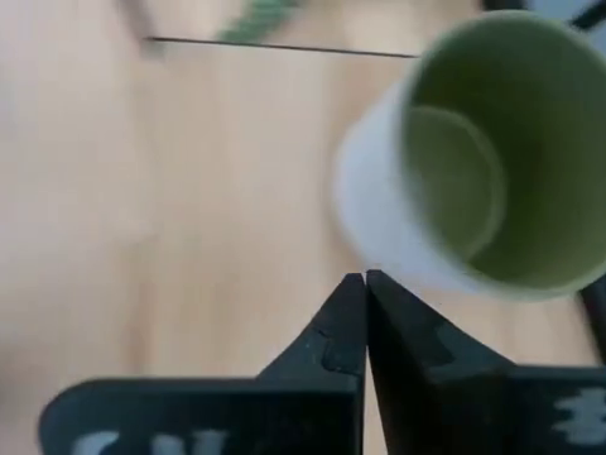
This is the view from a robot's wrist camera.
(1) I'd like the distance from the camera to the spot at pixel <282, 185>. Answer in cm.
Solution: 26.1cm
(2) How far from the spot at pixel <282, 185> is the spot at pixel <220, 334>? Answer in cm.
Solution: 10.0cm
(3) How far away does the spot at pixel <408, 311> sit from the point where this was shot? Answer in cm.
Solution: 7.8cm
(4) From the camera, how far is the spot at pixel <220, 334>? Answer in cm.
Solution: 25.0cm
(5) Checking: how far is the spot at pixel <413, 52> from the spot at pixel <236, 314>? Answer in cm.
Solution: 21.4cm
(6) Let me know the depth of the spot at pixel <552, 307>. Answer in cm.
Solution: 27.5cm
